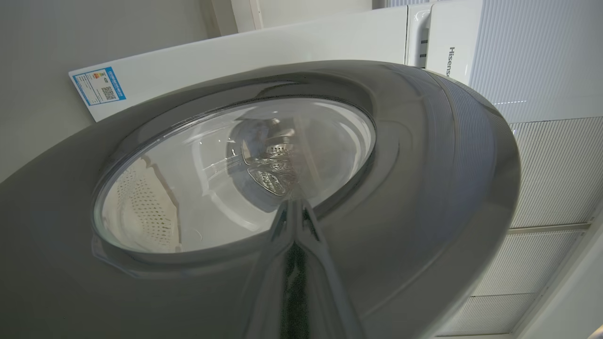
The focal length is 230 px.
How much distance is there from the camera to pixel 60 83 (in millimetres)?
464

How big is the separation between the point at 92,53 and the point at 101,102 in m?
0.12

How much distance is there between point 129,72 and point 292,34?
346 mm

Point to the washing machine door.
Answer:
(424, 188)

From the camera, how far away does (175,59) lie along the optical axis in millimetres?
435

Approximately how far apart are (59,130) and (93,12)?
30.4cm

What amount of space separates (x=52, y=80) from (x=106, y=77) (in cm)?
10.6

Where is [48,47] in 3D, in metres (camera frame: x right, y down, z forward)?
(-0.515, -0.241, 0.440)

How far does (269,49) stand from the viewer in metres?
0.41

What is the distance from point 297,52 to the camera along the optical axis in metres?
0.40

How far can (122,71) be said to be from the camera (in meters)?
0.46

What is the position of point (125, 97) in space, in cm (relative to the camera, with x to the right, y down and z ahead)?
(-37.9, -14.6, 49.1)

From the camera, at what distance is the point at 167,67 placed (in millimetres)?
445

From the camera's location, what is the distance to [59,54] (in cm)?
46.0

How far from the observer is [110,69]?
1.513 ft

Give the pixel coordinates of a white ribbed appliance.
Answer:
(518, 56)
